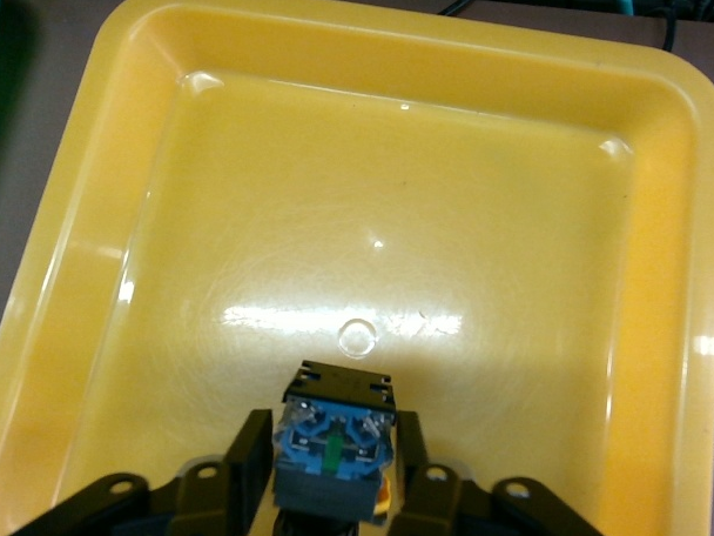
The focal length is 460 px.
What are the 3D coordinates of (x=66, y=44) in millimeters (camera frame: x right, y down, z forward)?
(-144, -111, 228)

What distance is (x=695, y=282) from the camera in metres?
0.172

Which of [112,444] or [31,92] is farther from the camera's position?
[31,92]

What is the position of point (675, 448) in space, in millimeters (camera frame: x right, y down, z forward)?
(120, 68, 167)

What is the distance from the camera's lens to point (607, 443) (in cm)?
18.3

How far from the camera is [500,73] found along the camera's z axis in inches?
7.57

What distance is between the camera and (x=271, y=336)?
19.6 centimetres

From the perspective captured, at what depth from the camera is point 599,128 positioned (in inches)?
8.18

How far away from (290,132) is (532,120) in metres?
0.113

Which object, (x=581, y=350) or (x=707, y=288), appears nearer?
(x=707, y=288)

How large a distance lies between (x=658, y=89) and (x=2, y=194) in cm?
29.3

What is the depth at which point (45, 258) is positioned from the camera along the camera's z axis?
17.5cm

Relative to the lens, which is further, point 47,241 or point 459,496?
point 47,241

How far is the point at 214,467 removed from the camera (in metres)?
0.119

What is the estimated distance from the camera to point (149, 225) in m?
0.207

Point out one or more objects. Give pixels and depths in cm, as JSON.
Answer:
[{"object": "button", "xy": [334, 440], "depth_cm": 13.9}]

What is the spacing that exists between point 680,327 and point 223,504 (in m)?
0.174

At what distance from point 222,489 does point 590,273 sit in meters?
0.169
